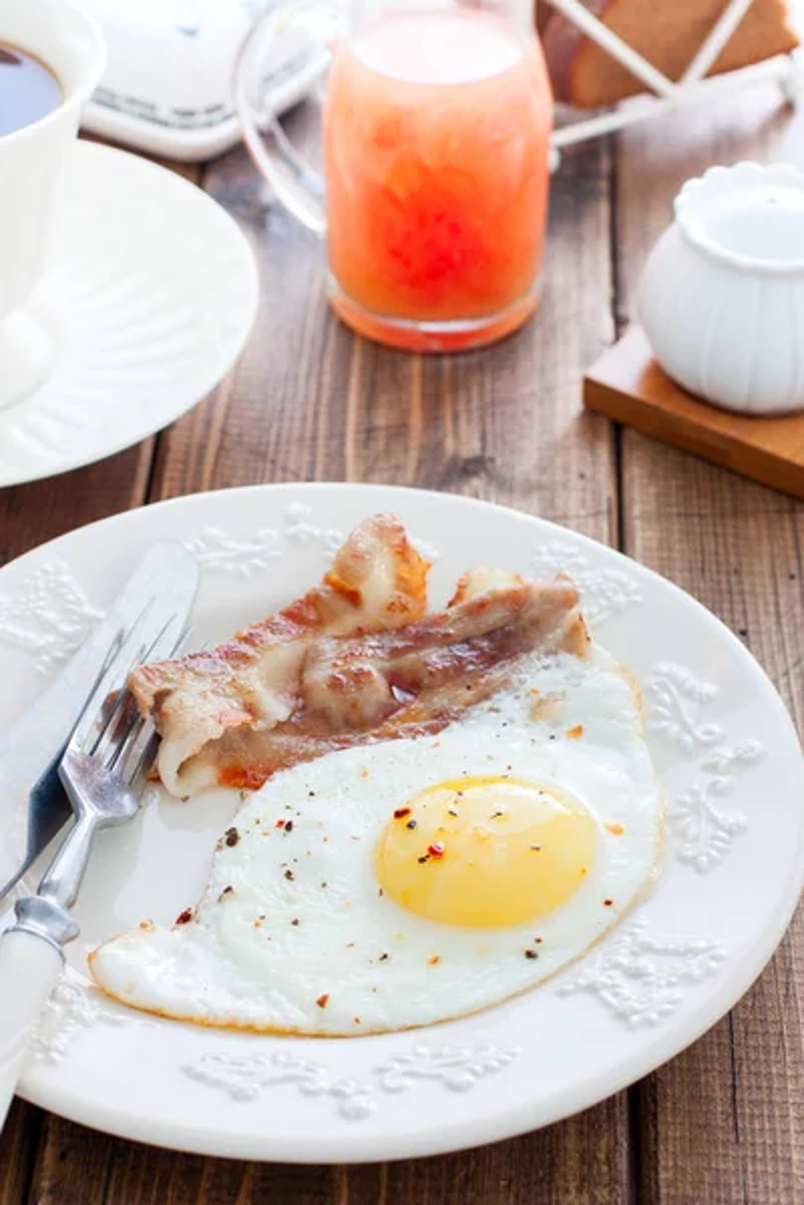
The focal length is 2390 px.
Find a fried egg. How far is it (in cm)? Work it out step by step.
Location: (417, 868)
Edges: (131, 1005), (650, 760)
Span in the image = sqrt((650 - 131)^2 + (1005 - 760)^2) = 574 px
Actual span: about 10.7 cm
Depth = focal length * actual span / span in the image = 2390 * 10.7 / 574 = 44.6 cm
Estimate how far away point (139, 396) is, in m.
0.56
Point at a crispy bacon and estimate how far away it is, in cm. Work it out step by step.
Location: (400, 677)
Edges: (187, 778), (577, 597)
Span in the image = sqrt((577 - 187)^2 + (778 - 597)^2) = 430 px
Actual span: about 8.8 cm
Depth = focal length * actual span / span in the image = 2390 * 8.8 / 430 = 48.9 cm
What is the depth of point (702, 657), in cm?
49.1
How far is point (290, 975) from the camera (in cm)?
42.8
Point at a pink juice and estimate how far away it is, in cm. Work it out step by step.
Location: (439, 175)
Edges: (431, 344), (447, 11)
Span in the image = sqrt((447 - 431)^2 + (344 - 11)^2) = 333 px
Actual span: about 8.2 cm
Depth = focal length * actual span / span in the image = 2390 * 8.2 / 333 = 58.9 cm
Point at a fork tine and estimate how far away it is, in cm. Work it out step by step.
Location: (139, 734)
Edges: (125, 784), (187, 625)
Span in the image = sqrt((187 - 125)^2 + (784 - 625)^2) = 171 px
Actual span: about 3.4 cm
Depth = focal length * actual span / span in the image = 2390 * 3.4 / 171 = 47.5 cm
